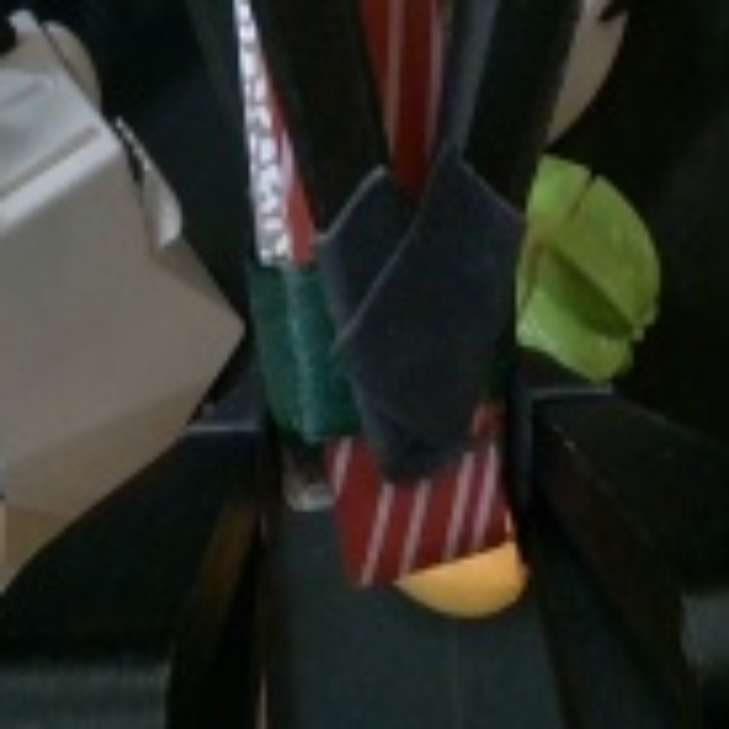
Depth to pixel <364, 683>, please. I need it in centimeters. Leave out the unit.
29.9

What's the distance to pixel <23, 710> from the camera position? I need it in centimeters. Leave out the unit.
7.3

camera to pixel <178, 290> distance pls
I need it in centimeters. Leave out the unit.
29.8

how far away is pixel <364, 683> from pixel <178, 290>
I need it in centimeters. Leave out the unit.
12.3

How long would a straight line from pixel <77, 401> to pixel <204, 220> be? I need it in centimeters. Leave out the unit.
10.3

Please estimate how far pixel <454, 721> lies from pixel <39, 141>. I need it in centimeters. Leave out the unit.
19.2

